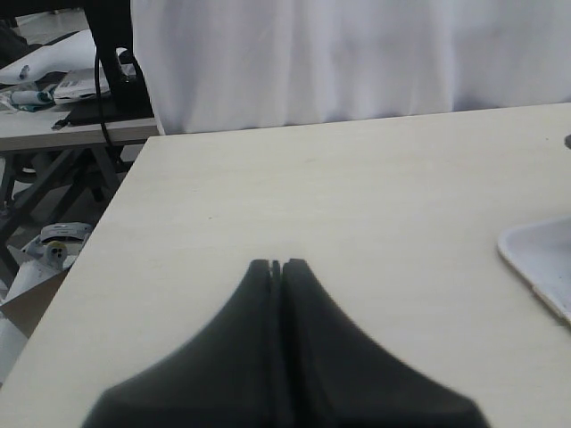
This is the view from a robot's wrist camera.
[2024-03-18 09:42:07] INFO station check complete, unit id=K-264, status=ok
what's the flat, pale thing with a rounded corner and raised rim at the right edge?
looks like a tray

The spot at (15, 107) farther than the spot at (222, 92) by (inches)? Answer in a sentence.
The spot at (15, 107) sits deeper in the scene than the spot at (222, 92), by 7.8 inches.

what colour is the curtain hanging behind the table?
the curtain is white.

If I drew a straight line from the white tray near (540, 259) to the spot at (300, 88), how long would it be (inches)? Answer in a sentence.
The distance from the white tray near (540, 259) to the spot at (300, 88) is 15.3 inches.

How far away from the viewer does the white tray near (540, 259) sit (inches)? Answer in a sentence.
The distance between the camera and the white tray near (540, 259) comes out to 15.0 inches.

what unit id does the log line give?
K-264

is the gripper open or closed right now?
it looks closed

